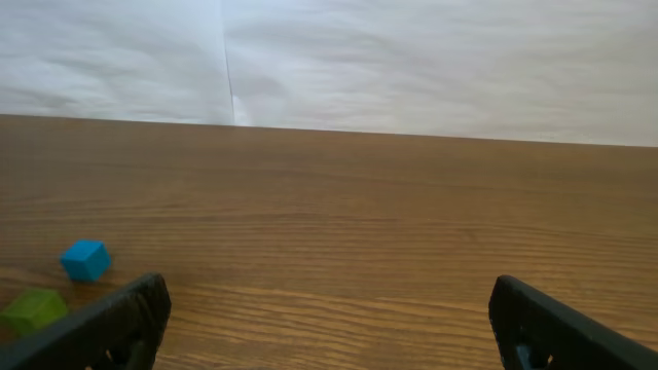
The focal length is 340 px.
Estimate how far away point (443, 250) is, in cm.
36.8
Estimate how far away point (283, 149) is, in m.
0.565
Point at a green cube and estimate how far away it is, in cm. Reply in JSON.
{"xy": [33, 308], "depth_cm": 26.0}
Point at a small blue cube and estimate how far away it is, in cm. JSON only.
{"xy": [84, 259], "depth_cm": 30.9}
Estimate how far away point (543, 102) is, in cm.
57.2
